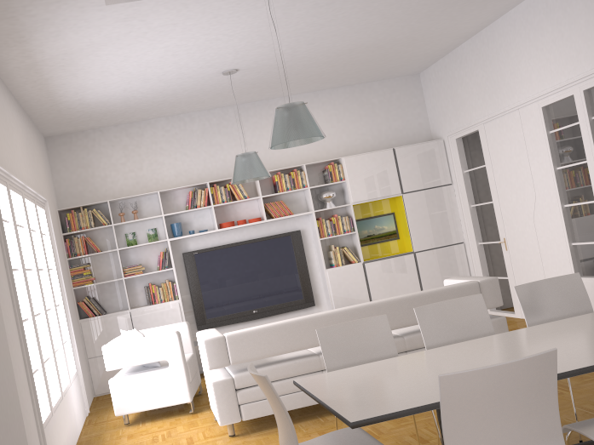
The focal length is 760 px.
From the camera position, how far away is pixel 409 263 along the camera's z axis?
34.5ft

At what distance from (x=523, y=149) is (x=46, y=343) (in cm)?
557

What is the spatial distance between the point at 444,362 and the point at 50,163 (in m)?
7.39

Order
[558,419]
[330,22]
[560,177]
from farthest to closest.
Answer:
[560,177]
[330,22]
[558,419]

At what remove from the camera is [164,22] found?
6.30 m

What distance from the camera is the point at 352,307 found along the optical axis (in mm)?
6396

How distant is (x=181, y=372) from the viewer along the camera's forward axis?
24.1 ft

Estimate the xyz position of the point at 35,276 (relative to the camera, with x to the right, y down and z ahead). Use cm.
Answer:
(-237, 49, 670)

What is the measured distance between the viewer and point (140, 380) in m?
7.34

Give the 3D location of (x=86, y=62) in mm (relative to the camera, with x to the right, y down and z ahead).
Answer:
(-1956, -1489, 6957)

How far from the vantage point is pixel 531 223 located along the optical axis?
8.87 meters

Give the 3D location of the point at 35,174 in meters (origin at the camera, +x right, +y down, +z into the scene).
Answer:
(-2.84, -0.53, 8.06)

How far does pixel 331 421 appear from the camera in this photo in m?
6.12

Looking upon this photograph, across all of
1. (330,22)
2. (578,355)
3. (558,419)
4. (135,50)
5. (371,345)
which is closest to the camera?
(558,419)

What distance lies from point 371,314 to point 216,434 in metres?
1.67

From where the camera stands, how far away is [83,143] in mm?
10094

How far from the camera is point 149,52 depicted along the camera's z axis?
7073 mm

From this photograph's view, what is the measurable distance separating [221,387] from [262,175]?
2888 millimetres

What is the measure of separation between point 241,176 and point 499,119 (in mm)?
3189

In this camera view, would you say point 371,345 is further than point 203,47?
No

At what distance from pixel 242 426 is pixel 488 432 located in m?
3.94

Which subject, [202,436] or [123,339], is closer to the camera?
[202,436]
